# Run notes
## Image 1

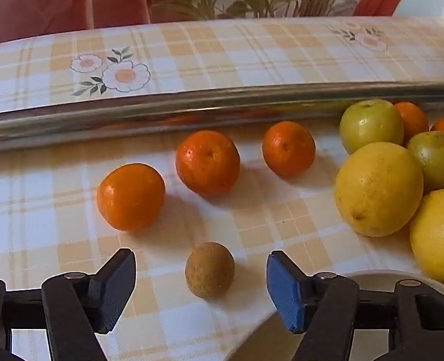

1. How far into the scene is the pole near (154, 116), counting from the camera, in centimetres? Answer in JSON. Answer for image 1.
{"estimate_cm": 24.3}
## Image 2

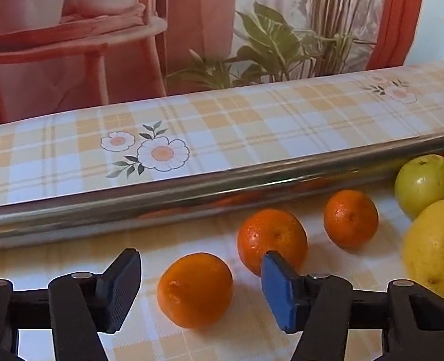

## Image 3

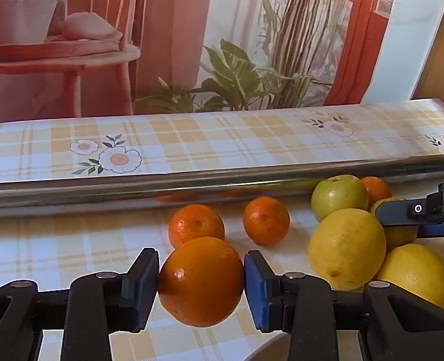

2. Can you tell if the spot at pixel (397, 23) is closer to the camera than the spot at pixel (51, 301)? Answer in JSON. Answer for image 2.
{"estimate": false}
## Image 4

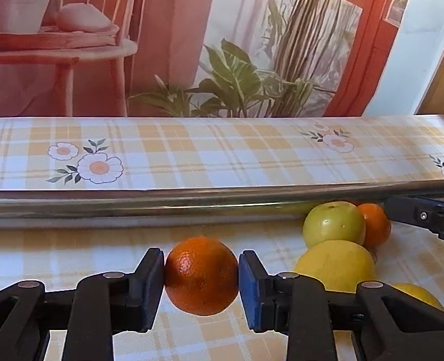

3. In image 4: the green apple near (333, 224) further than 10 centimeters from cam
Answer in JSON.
{"estimate": true}
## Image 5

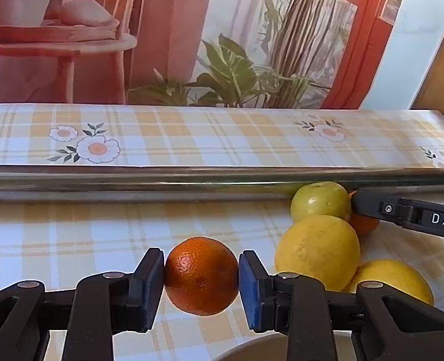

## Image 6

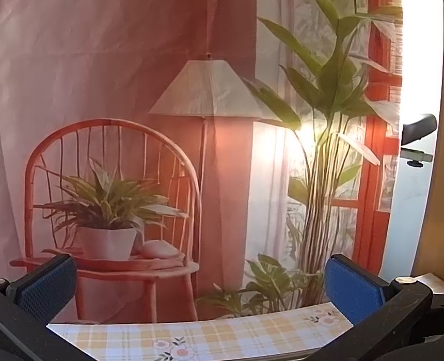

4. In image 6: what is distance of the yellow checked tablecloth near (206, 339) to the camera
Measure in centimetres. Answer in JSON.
{"estimate_cm": 59.6}
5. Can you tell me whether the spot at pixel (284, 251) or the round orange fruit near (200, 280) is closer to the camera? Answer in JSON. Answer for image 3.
{"estimate": "round orange fruit near (200, 280)"}
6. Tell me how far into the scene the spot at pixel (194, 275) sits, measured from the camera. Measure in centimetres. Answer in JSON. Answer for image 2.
{"estimate_cm": 17.8}
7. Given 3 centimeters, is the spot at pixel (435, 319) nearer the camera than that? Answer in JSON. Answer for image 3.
{"estimate": false}
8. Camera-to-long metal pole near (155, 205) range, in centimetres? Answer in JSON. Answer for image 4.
{"estimate_cm": 25.9}
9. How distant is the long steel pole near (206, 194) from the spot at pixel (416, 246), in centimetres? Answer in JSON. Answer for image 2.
{"estimate_cm": 12.5}
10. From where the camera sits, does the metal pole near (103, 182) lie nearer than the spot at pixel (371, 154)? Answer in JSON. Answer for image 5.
{"estimate": true}
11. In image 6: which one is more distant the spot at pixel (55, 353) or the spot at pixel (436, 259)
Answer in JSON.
{"estimate": "spot at pixel (436, 259)"}
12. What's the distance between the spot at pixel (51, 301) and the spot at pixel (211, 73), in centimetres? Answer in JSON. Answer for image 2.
{"estimate_cm": 61.6}
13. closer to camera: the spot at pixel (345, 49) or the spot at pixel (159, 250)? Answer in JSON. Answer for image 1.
{"estimate": "spot at pixel (159, 250)"}
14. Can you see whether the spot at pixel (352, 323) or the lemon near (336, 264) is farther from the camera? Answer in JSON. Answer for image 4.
{"estimate": "lemon near (336, 264)"}
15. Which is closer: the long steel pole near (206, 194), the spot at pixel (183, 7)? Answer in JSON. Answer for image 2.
{"estimate": "long steel pole near (206, 194)"}
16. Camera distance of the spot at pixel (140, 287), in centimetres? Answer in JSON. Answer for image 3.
{"estimate_cm": 11.1}
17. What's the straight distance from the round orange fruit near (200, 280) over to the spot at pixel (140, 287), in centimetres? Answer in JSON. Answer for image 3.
{"estimate_cm": 3.2}
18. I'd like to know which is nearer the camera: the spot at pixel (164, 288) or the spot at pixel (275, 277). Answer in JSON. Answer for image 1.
{"estimate": "spot at pixel (275, 277)"}
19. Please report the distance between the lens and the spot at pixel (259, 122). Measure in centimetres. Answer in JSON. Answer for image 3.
{"estimate_cm": 44.0}
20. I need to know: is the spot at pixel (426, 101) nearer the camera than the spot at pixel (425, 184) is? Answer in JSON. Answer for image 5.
{"estimate": false}
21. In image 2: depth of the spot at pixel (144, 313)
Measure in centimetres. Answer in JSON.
{"estimate_cm": 19.2}
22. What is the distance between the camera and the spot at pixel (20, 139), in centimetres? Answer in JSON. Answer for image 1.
{"estimate_cm": 22.4}
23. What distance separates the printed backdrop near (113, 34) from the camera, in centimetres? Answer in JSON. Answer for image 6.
{"estimate_cm": 74.0}
